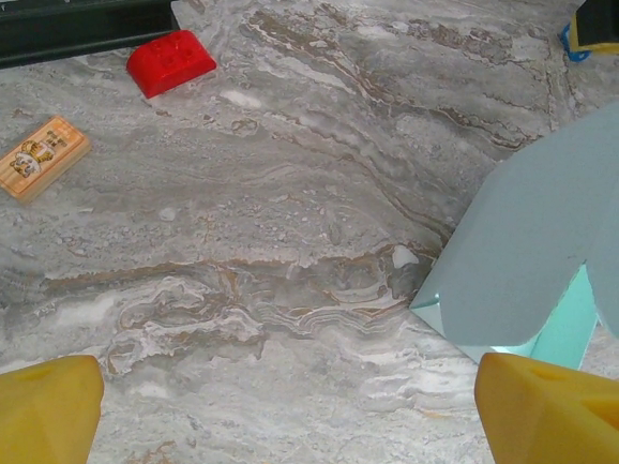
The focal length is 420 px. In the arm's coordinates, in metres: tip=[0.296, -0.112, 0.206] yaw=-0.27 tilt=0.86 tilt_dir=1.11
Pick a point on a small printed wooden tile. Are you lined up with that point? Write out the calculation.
Small printed wooden tile: pixel (54, 148)
Where the gripper would land if lowered vertically: (221, 389)
Error right in the picture ≈ -0.122 m
Error up in the picture ≈ 0.149 m
Picture right, in the arm's axes = (cos(yaw), sin(yaw)) = (cos(-0.27), sin(-0.27)) = (0.964, -0.267)
Picture up, in the arm's axes = (-sin(yaw), cos(yaw)) = (0.267, 0.964)
Move = error right × picture right + error up × picture up = -0.122 × (0.964, -0.267) + 0.149 × (0.267, 0.964) = (-0.078, 0.176) m
Goal = tip + move = (0.296, -0.112) + (-0.078, 0.176) = (0.218, 0.064) m
Length of the move = √((-0.078)² + 0.176²) = 0.193 m
Lined up (within 0.02 m)? 0.193 ≥ 0.02, so no
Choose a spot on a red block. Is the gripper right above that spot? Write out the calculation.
Red block: pixel (175, 59)
Where the gripper would land if lowered vertically: (221, 389)
Error right in the picture ≈ -0.052 m
Error up in the picture ≈ 0.233 m
Picture right, in the arm's axes = (cos(yaw), sin(yaw)) = (cos(-0.27), sin(-0.27)) = (0.964, -0.267)
Picture up, in the arm's axes = (-sin(yaw), cos(yaw)) = (0.267, 0.964)
Move = error right × picture right + error up × picture up = -0.052 × (0.964, -0.267) + 0.233 × (0.267, 0.964) = (0.012, 0.238) m
Goal = tip + move = (0.296, -0.112) + (0.012, 0.238) = (0.308, 0.126) m
Length of the move = √(0.012² + 0.238²) = 0.238 m
Lined up (within 0.02 m)? 0.238 ≥ 0.02, so no
